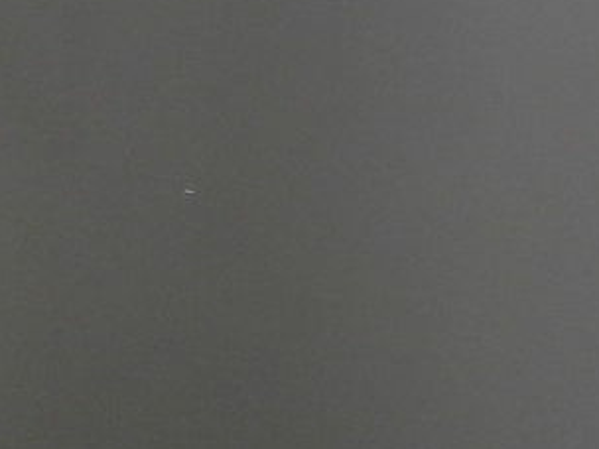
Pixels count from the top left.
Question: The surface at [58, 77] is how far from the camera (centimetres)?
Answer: 31.4 cm

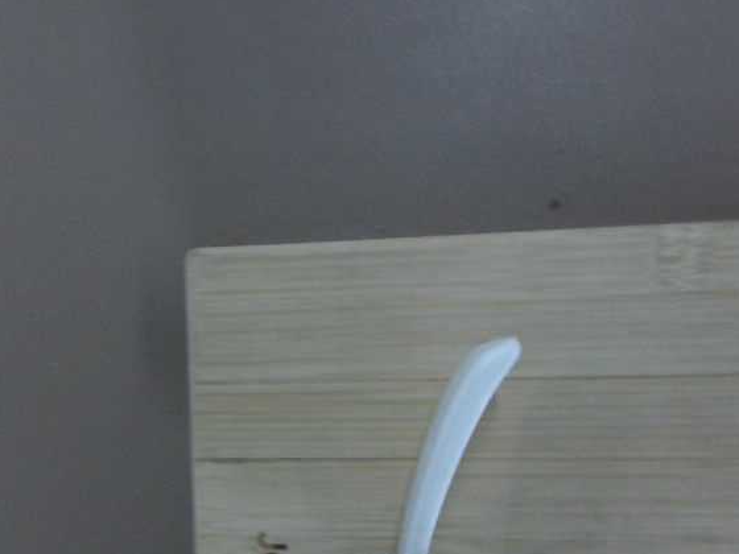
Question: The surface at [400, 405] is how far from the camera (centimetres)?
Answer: 17.7 cm

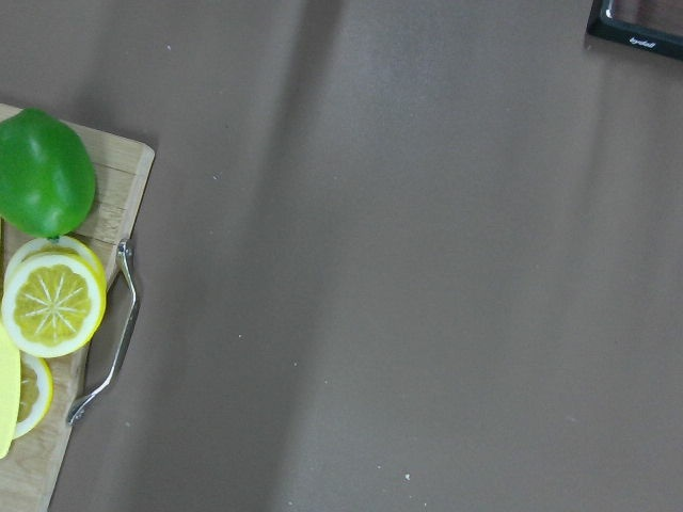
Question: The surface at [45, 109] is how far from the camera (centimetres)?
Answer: 32.4 cm

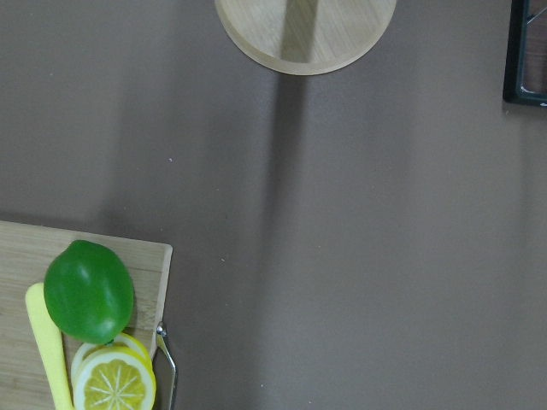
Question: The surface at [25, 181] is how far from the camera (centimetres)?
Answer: 32.5 cm

